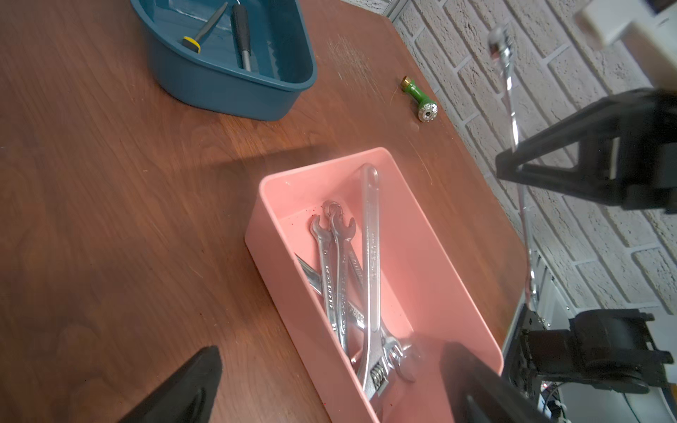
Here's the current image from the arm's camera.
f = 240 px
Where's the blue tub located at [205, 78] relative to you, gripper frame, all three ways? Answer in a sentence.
The TCP reaches the blue tub located at [205, 78] after a tool-frame translation of 11.4 cm left, 9.3 cm up and 17.4 cm forward.
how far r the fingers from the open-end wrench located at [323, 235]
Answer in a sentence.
Right now, the open-end wrench located at [323, 235] is 16.5 cm from the gripper tips.
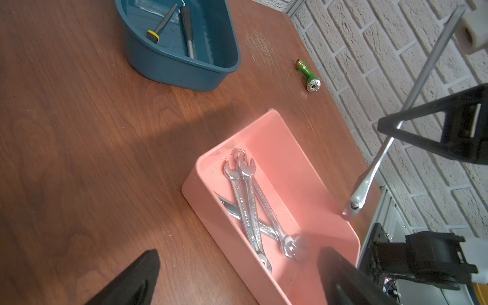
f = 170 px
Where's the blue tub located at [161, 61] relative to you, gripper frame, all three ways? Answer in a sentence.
The TCP reaches the blue tub located at [161, 61] after a tool-frame translation of 10.0 cm left, 8.8 cm up and 17.7 cm forward.
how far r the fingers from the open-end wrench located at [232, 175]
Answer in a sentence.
Right now, the open-end wrench located at [232, 175] is 16.7 cm from the gripper tips.
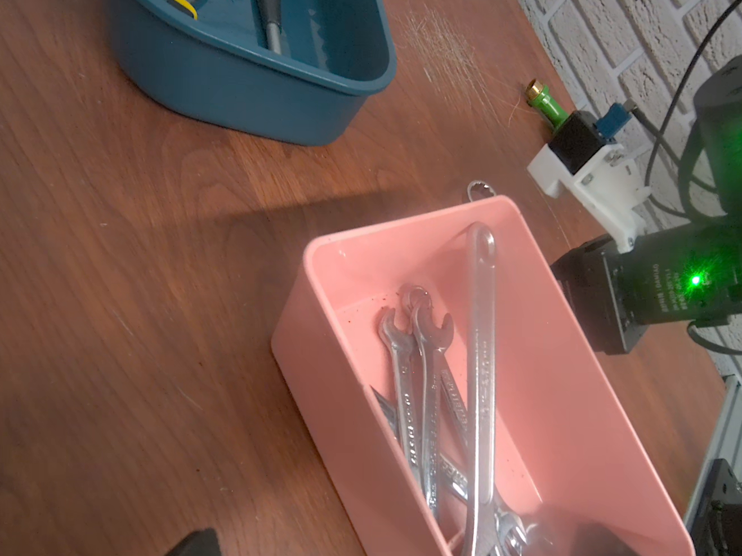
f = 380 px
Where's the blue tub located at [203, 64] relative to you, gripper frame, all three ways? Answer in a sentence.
The TCP reaches the blue tub located at [203, 64] after a tool-frame translation of 10.0 cm left, 10.9 cm up and 16.1 cm forward.
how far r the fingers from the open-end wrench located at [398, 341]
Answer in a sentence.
Right now, the open-end wrench located at [398, 341] is 15.5 cm from the gripper tips.
